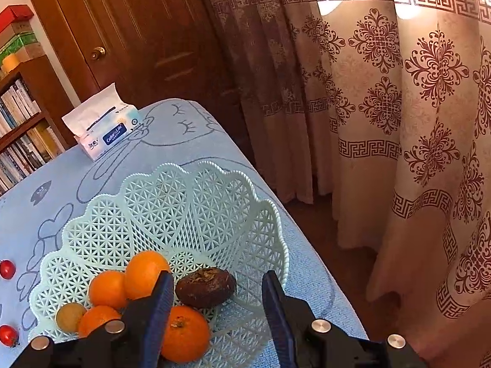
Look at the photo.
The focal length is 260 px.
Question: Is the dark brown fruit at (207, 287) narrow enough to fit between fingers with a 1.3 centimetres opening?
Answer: no

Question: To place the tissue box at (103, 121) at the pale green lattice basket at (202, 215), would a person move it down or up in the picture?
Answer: down

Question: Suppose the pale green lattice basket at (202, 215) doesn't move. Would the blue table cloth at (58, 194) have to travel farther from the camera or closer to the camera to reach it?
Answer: closer

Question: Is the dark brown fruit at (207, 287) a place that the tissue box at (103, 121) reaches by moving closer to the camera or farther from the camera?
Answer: closer

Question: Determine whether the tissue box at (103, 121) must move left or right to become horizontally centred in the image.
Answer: right

